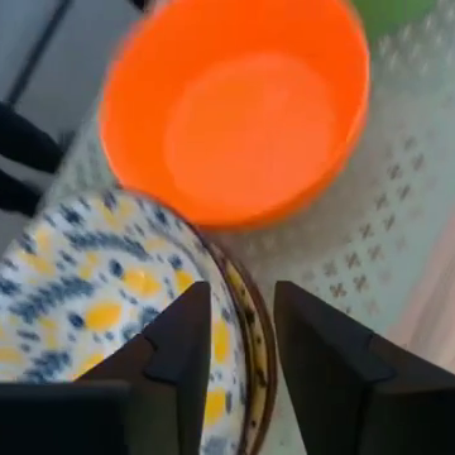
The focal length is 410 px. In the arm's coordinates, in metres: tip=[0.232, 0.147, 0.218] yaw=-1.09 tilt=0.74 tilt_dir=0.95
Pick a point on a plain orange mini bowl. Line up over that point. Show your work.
Plain orange mini bowl: pixel (234, 103)
Where the gripper would land: (339, 337)
Gap right in the picture ~ -0.024 m
Gap up in the picture ~ 0.111 m
Picture right, in the arm's axes = (cos(yaw), sin(yaw)) = (cos(-1.09), sin(-1.09)) = (0.462, -0.887)
Picture up, in the arm's axes = (-sin(yaw), cos(yaw)) = (0.887, 0.462)
Move = gap right * picture right + gap up * picture up = -0.024 * (0.462, -0.887) + 0.111 * (0.887, 0.462) = (0.087, 0.073) m
New position = tip + move = (0.232, 0.147) + (0.087, 0.073) = (0.319, 0.220) m
Distance to move = sqrt(0.087**2 + 0.073**2) = 0.114 m
Lined up to begin with (within 0.02 m)? 0.114 >= 0.02, so no
